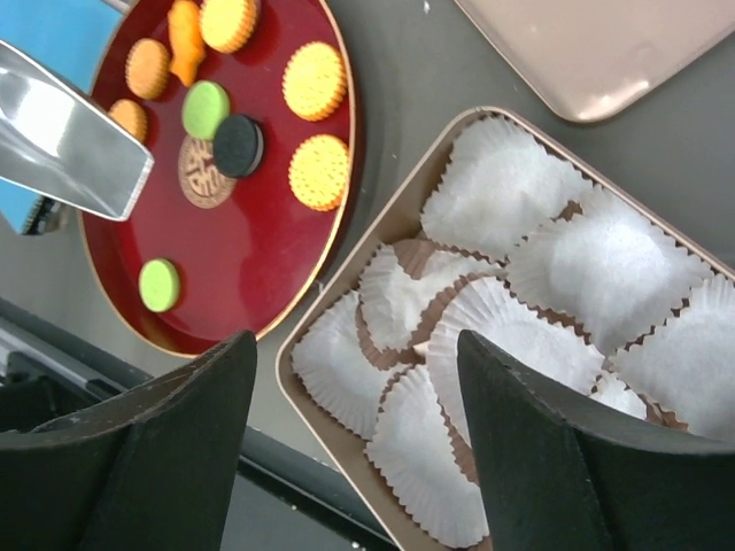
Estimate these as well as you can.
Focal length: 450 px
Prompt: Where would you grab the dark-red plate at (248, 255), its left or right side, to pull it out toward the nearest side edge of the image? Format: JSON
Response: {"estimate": "left"}

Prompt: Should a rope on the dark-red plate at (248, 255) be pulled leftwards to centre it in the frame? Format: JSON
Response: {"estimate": "no"}

